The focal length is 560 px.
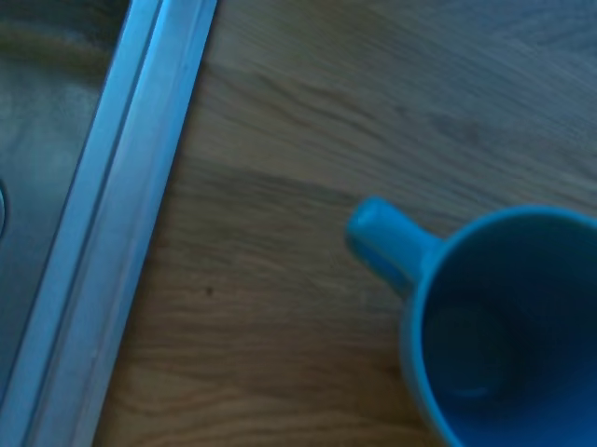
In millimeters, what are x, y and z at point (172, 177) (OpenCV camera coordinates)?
(-64, -23, 266)

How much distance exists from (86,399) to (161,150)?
113 mm

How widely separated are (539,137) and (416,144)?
2.47 inches

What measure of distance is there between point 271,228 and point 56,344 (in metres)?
0.104

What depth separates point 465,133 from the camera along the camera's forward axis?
281 millimetres

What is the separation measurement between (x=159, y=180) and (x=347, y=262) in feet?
0.312

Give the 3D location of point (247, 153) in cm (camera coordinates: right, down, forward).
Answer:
(-2.9, -3.6, 27.2)

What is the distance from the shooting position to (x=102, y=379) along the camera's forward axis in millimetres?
237

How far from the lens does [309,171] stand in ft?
0.893

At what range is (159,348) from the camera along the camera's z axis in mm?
250

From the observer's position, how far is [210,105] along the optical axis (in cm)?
27.6

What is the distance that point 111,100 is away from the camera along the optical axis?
26.1cm

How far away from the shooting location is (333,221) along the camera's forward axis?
0.878 ft

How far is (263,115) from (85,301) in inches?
4.71

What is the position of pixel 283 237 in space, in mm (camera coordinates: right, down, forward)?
(-11, 5, 264)

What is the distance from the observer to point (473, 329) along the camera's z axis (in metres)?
0.259

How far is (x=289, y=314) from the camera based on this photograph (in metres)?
0.257

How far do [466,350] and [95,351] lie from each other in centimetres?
16.3
